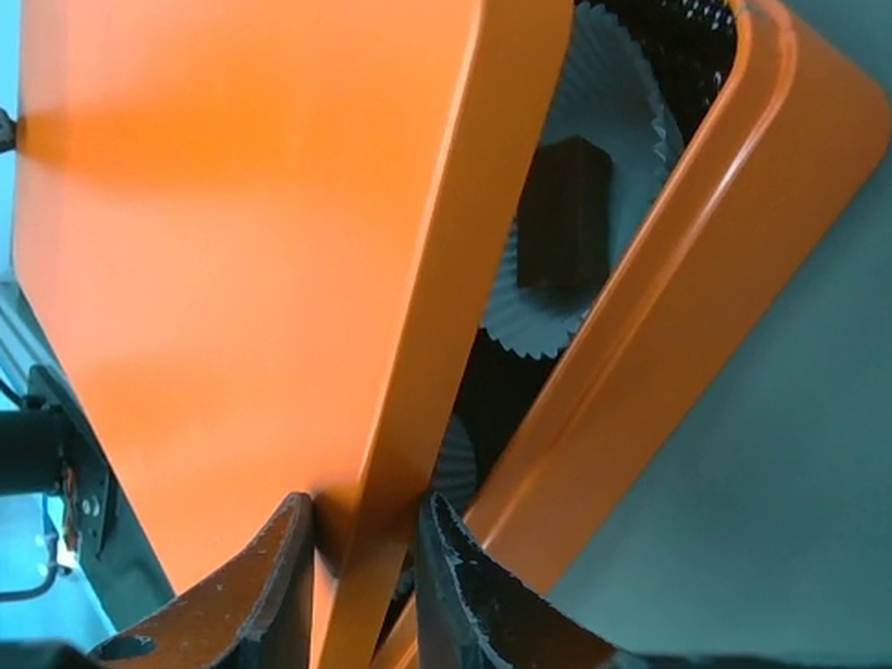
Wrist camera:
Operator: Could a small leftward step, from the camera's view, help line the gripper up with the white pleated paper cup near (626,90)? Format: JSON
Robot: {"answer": "no"}
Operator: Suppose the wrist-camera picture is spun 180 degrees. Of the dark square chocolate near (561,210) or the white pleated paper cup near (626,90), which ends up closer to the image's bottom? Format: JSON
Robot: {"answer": "the white pleated paper cup"}
